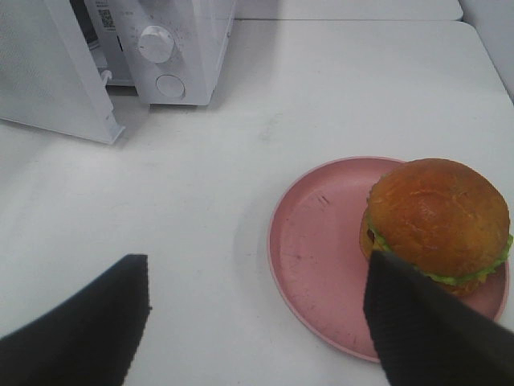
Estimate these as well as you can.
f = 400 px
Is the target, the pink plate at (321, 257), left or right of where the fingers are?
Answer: right
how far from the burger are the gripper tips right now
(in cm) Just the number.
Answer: 22.3
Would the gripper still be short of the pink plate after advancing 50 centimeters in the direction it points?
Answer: no
